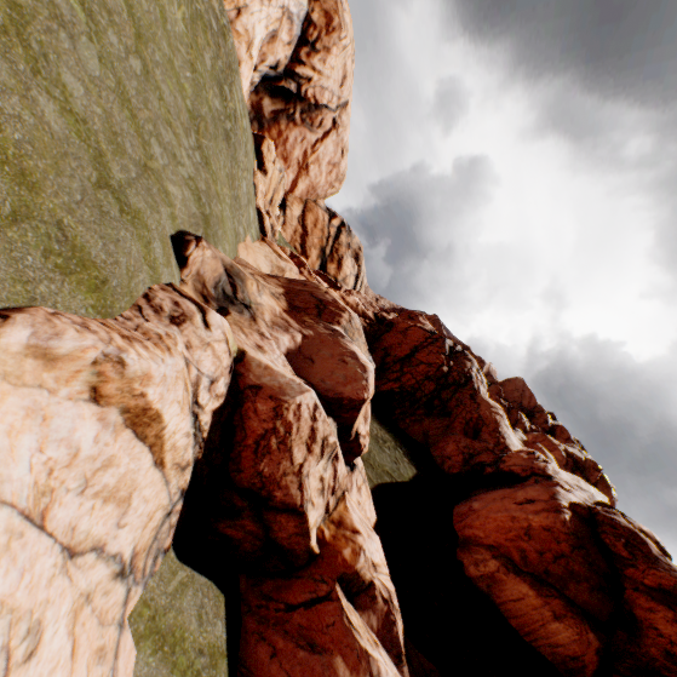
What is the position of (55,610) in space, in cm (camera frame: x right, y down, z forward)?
(-415, 401, 586)

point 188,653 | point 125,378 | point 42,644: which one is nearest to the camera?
point 42,644

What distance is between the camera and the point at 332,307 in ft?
66.1

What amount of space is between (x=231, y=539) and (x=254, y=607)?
2.06m

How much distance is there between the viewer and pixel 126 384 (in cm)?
737

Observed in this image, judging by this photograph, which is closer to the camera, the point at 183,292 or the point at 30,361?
the point at 30,361

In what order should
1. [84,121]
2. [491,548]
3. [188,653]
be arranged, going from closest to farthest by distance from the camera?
[188,653], [84,121], [491,548]

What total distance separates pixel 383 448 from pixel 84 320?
23.0m

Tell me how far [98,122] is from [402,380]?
30.5 meters

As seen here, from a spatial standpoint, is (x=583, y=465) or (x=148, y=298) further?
(x=583, y=465)

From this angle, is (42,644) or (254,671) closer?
(42,644)

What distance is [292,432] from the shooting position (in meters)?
12.0

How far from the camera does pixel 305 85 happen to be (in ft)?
149

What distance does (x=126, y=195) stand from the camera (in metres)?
10.5

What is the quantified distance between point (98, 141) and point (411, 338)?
113 feet

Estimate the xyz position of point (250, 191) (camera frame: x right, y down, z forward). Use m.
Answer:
(-6.26, -10.49, 28.18)

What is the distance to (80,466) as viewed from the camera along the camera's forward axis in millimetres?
6593

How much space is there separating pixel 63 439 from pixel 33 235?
3739 mm

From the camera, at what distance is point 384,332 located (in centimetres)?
4148

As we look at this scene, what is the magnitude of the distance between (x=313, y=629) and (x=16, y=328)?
11018mm

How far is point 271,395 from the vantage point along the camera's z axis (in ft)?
39.7

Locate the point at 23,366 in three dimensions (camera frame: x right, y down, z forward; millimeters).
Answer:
(-4533, 407, 5807)

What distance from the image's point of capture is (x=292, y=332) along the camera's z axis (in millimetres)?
16479
